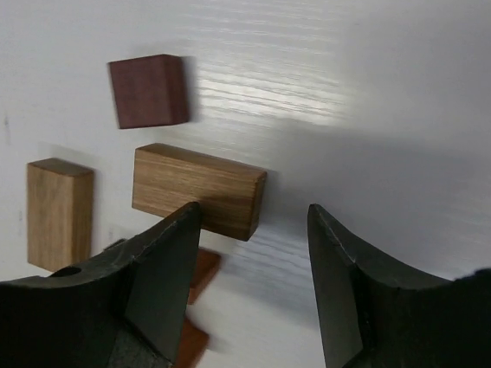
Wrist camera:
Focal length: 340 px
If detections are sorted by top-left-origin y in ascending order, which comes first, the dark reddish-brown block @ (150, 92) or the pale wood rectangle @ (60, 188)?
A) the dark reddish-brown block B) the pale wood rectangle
A) the dark reddish-brown block
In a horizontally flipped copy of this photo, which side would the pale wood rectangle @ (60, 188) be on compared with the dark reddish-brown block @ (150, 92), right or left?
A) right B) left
A) right
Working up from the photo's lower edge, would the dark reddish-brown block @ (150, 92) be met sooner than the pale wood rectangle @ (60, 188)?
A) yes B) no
B) no
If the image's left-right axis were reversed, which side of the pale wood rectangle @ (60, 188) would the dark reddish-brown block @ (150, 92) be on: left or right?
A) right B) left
B) left
